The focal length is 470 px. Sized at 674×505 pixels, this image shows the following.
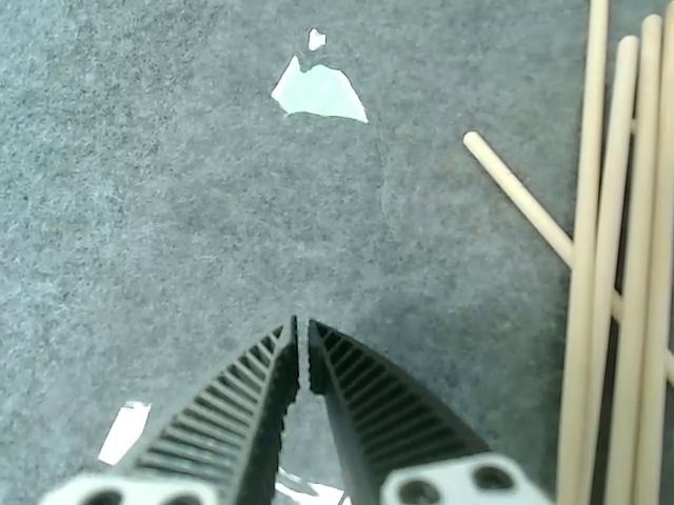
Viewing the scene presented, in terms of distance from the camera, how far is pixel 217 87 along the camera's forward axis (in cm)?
19.5

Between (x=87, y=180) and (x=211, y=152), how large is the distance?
0.056 m

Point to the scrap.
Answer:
(318, 93)

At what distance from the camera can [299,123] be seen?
0.183 m

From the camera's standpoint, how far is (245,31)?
0.198m

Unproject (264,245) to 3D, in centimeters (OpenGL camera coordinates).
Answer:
(-2.6, 0.3, -17.4)

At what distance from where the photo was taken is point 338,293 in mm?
163

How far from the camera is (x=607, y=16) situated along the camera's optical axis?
163mm

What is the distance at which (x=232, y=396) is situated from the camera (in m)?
0.098

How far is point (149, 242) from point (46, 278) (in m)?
0.046

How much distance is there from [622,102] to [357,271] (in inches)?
3.93

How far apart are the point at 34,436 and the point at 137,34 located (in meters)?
0.170

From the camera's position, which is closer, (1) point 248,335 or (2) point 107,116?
(1) point 248,335

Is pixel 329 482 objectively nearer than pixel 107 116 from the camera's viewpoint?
Yes

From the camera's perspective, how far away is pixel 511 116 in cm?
16.5

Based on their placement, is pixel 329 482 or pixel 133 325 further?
pixel 133 325

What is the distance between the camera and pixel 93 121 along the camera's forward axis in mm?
206

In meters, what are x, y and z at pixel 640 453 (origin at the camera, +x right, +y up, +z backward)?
(0.082, -0.054, -0.128)
